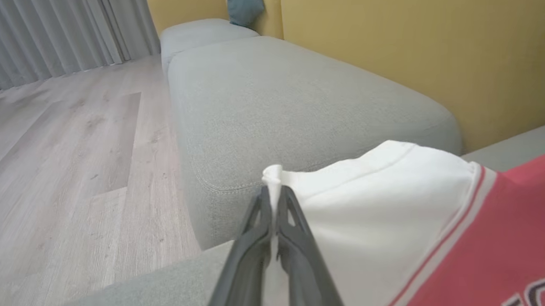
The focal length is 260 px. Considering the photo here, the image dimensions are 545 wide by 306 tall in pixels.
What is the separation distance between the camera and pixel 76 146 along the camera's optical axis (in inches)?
52.24

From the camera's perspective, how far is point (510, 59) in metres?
0.45

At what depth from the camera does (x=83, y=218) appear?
860 millimetres

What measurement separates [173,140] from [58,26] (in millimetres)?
2561

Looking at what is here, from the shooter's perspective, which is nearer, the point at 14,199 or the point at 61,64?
the point at 14,199

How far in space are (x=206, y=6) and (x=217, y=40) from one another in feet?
3.87

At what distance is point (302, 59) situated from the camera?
844mm

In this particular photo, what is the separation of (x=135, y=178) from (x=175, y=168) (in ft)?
0.53

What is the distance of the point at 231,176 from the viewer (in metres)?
0.41

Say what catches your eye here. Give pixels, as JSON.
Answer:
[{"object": "white sleeve", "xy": [372, 223]}]

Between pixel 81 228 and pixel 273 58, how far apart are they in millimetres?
855

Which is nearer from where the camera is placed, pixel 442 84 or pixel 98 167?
pixel 442 84

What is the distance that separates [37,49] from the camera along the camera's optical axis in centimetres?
268.5

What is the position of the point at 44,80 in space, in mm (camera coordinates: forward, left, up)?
(2787, 2511, 804)

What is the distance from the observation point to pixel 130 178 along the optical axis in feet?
3.37

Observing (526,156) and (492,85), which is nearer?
(526,156)

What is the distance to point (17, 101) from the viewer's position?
221.2 centimetres

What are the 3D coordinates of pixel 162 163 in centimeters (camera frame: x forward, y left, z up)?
(109.8, 47.2, -4.7)
